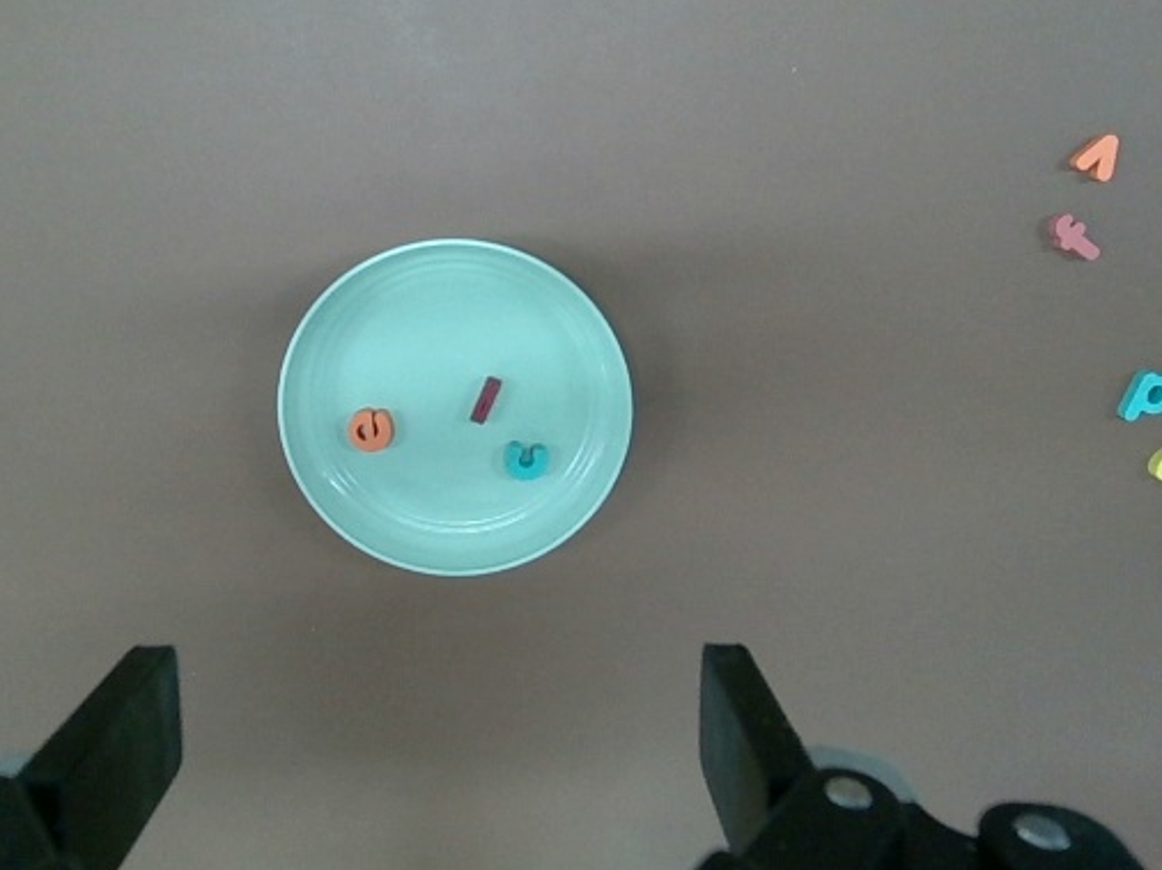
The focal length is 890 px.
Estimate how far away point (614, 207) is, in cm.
49.8
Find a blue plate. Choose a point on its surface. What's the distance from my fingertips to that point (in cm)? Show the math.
Where the fingertips would meet: at (442, 665), depth ≈ 16.4 cm
Blue plate: at (407, 336), depth ≈ 50.7 cm
Forward = object depth - fingertip depth = 50.7 - 16.4 = 34.3 cm
Right of the fingertips ≈ -4.1 cm
Down from the fingertips ≈ -5.8 cm
Straight-line distance = sqrt(forward^2 + right^2 + down^2) = sqrt(34.3^2 + (-4.1)^2 + (-5.8)^2) = 35.0 cm
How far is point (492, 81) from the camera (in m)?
0.481
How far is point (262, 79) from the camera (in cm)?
47.7
